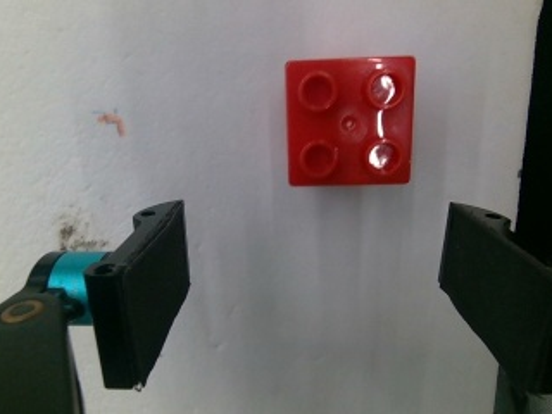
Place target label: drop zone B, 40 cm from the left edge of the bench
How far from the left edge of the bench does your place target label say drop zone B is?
The label says drop zone B is 40 cm from the left edge of the bench.

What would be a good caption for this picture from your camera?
A red toy brick sits on a white surface ahead of an open black gripper.

Is the separation between the brick @ <347, 121> and the camera under 20cm? Return a boolean.
true

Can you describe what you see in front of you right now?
I see a shiny red toy brick with four round studs on a white surface. My two black gripper fingers are open at the left and right, with a teal part behind the left one. The surface has a few small marks on the left side.

Calculate the distance from the surface at <311, 311> to the brick @ <347, 121>. I need it in centimeters. Just the number.
9

Out of the surface at <311, 311> and the surface at <480, 149>, which one is the farther away?
surface at <311, 311>

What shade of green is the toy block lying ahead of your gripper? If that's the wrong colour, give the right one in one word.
Red

